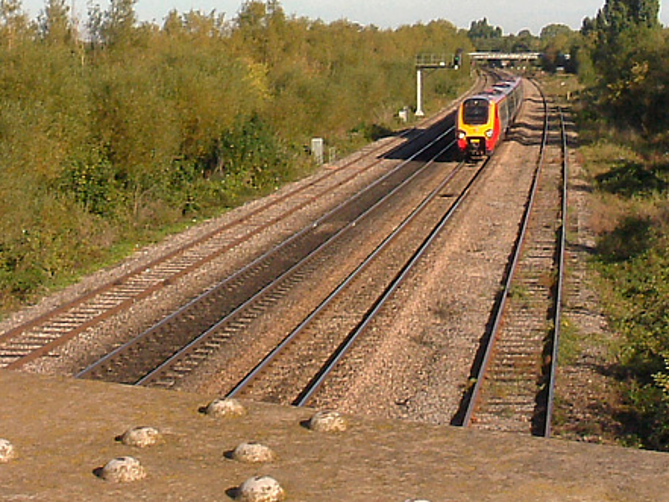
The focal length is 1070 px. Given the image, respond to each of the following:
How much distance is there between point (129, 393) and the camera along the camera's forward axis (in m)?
5.08

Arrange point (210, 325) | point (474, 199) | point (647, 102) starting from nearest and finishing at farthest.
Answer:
point (210, 325) < point (474, 199) < point (647, 102)

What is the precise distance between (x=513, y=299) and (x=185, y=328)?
5.22 m

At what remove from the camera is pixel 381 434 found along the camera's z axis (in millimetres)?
4543

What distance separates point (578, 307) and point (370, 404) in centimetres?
581

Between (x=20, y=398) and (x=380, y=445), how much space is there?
1737mm

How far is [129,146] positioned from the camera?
2469cm

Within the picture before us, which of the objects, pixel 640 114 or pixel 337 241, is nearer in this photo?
pixel 337 241

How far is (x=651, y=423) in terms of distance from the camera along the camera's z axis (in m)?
11.1

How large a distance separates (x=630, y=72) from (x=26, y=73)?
29122 mm

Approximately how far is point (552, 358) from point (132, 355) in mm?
5102

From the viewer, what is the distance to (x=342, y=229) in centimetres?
2359

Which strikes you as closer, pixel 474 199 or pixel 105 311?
pixel 105 311

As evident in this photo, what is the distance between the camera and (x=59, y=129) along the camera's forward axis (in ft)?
70.8

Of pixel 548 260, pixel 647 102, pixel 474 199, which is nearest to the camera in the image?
pixel 548 260

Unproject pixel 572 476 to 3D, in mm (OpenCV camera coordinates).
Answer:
(881, 837, 3980)

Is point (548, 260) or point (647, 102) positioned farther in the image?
point (647, 102)

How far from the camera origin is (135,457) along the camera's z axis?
4.19 metres

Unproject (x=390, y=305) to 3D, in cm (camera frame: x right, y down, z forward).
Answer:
(84, 82, 1604)

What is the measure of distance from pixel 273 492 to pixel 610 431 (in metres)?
7.84

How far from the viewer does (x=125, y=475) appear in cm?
392

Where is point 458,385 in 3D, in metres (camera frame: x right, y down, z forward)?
(1.40, 1.53, 12.12)

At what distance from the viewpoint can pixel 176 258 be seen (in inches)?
785
